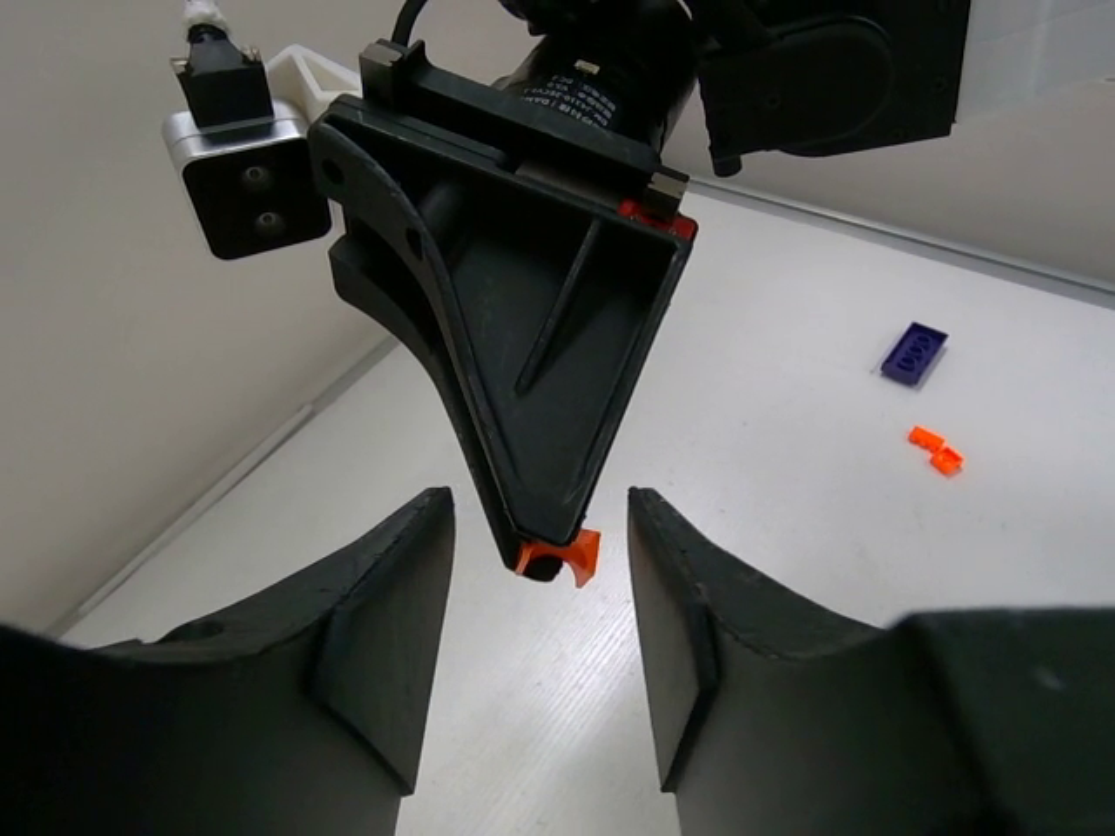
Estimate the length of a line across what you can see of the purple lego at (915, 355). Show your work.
Real size ≈ 3.5 cm
Edge pixels: (896, 343), (932, 367)
Apparent size = √((932 - 896)² + (367 - 343)²) = 43 px
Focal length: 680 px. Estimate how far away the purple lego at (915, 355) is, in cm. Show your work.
Depth = focal length · real size / apparent size = 680 · 3.5 / 43 = 55.3 cm
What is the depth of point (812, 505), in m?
0.494
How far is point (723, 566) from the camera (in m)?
0.096
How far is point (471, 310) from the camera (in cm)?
16.2
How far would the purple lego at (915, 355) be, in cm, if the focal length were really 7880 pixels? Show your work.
Depth = focal length · real size / apparent size = 7880 · 3.5 / 43 = 641.4 cm
